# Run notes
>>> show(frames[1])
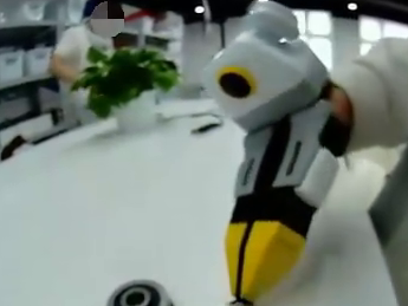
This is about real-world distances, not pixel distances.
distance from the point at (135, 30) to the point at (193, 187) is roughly 3.547 m
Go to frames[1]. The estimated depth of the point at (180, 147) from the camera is 0.541 m.
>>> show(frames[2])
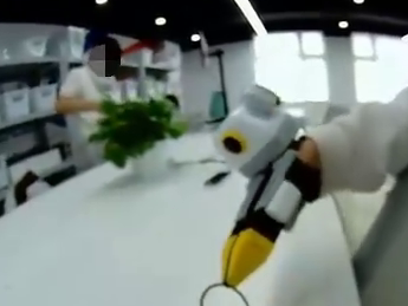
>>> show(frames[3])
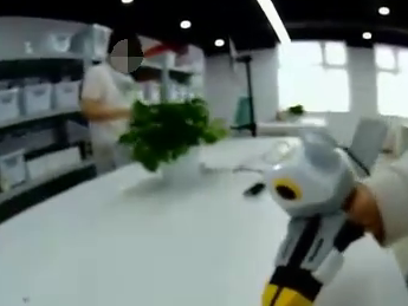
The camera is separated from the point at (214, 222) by 0.535 m.
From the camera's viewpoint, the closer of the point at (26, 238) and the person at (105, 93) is the point at (26, 238).
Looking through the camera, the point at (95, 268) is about 0.395 m away.
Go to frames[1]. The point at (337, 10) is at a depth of 4.086 m.
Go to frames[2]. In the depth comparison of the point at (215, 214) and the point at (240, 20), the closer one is the point at (215, 214).
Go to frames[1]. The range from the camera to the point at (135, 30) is 3.208 m.
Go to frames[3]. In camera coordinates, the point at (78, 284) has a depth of 0.349 m.
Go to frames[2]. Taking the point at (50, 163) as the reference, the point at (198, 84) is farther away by 3.053 m.
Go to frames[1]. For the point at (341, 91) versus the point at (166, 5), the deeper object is the point at (166, 5).
